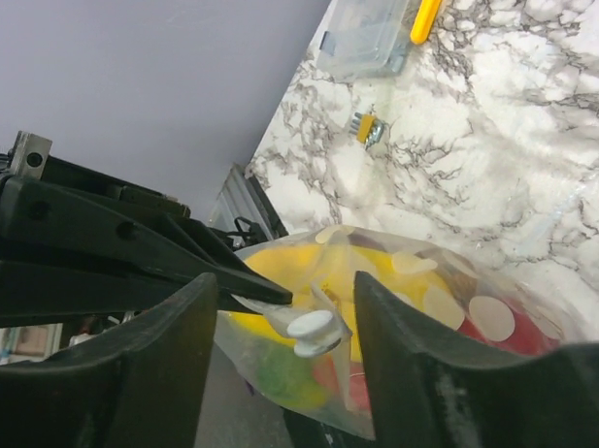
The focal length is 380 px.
Which sits in front relative to the camera, point x=537, y=282 or point x=534, y=49?
Point x=537, y=282.
From the camera, how far is point x=589, y=91? Answer in meters. Round it.
0.28 m.
Please give distance of point x=589, y=91 from point x=540, y=96. Answer in meters. Round it.
0.04 m.
Estimate the distance that separates point x=537, y=282 and point x=221, y=414. Answer in meters. Round it.
0.53 m.
How far off is point x=128, y=365 from point x=534, y=49? Answer in meters. Round it.
0.39 m.
Checking: how far is point x=43, y=174 from my camera right now? Answer in meters. Round it.
0.17 m.
